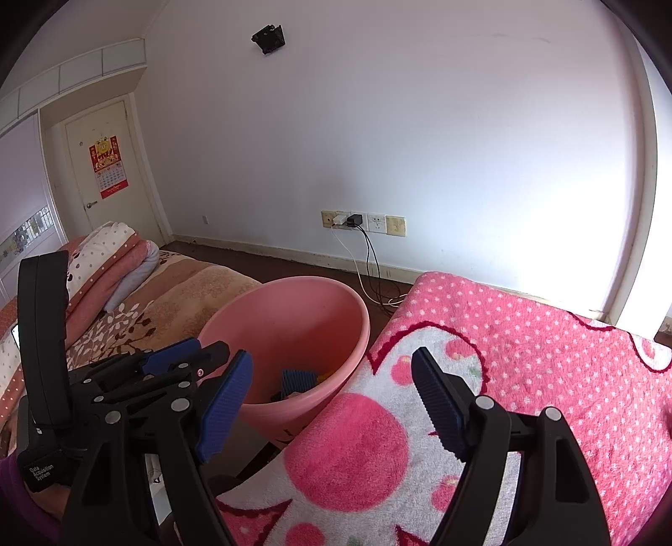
Prompt: What is the distance between the camera and the spot at (448,351) (cm)?
Response: 25.2

Prompt: Is the spot at (175,301) less than 90cm away from where the picture was taken?
Response: yes

Prompt: Check whether the distance from the camera to the spot at (363,235) is below 55cm.
Response: no

Prompt: Looking from the camera, how much further away is the spot at (290,337) than the spot at (349,499) (cm)?
Response: 26.9

